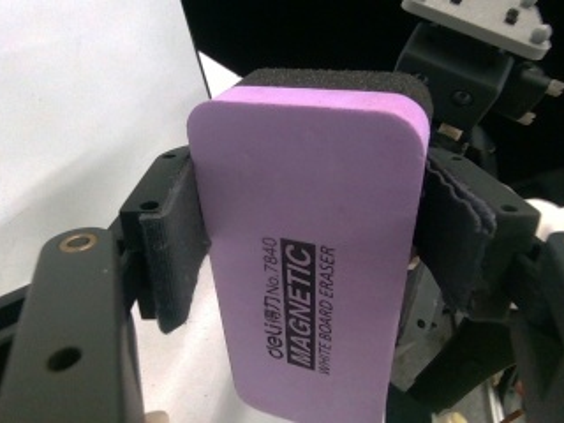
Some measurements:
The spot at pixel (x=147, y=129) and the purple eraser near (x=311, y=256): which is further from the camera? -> the spot at pixel (x=147, y=129)
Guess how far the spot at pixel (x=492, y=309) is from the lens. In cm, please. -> 8.3 centimetres
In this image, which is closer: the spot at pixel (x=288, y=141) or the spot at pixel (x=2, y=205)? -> the spot at pixel (x=288, y=141)
